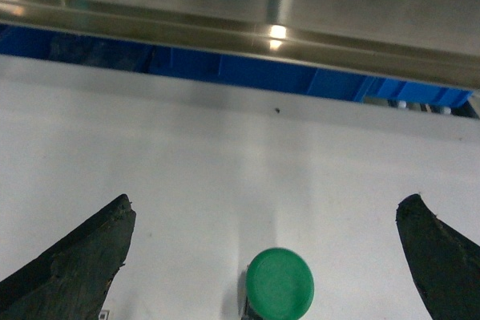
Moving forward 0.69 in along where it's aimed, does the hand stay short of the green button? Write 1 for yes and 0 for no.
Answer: 1
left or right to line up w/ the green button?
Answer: right
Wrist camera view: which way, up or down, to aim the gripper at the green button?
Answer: down
